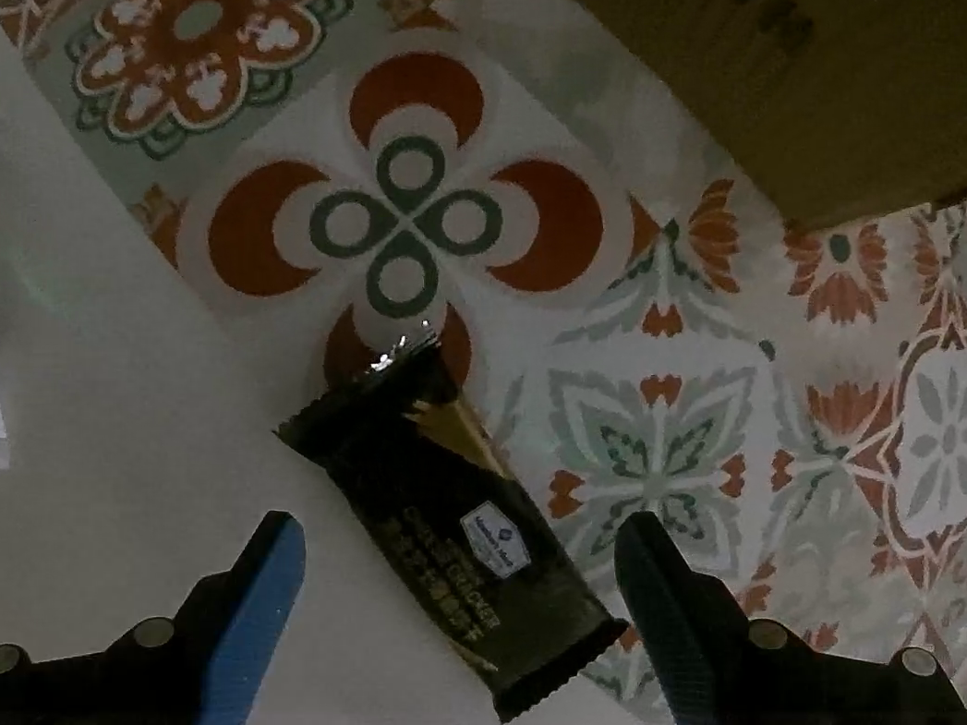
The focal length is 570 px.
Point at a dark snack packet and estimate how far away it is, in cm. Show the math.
Position in the image: (397, 436)
Endpoints: (396, 572), (521, 487)
Size in pixels = sqrt((521 - 396)^2 + (572 - 487)^2) = 151 px
Physical size: about 3.4 cm
Distance = focal length * physical size / size in pixels = 570 * 3.4 / 151 = 12.8 cm
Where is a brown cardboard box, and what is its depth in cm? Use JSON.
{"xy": [905, 60], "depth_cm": 7.1}
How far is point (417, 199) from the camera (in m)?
0.134
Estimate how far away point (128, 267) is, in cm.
12.5
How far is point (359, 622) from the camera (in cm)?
12.9
